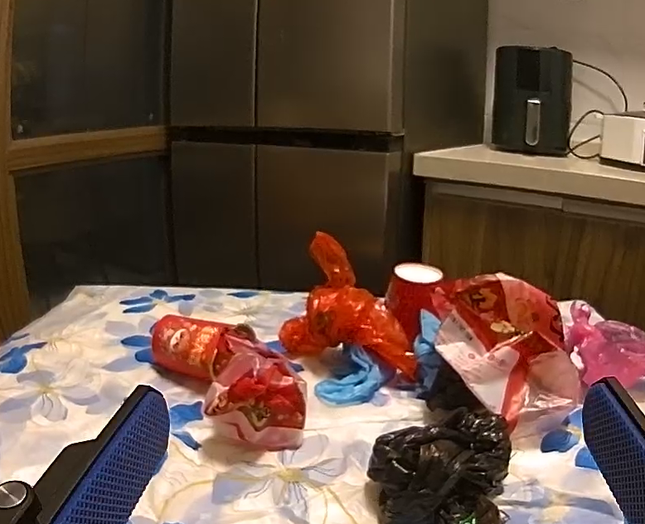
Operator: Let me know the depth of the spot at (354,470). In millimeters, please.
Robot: roughly 351 mm
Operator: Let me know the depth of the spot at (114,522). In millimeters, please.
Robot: roughly 86 mm
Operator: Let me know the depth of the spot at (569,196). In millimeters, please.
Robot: roughly 958 mm
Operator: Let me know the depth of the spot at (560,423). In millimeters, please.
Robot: roughly 390 mm
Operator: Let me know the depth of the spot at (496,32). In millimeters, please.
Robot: roughly 1444 mm
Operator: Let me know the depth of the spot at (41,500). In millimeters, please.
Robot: roughly 72 mm
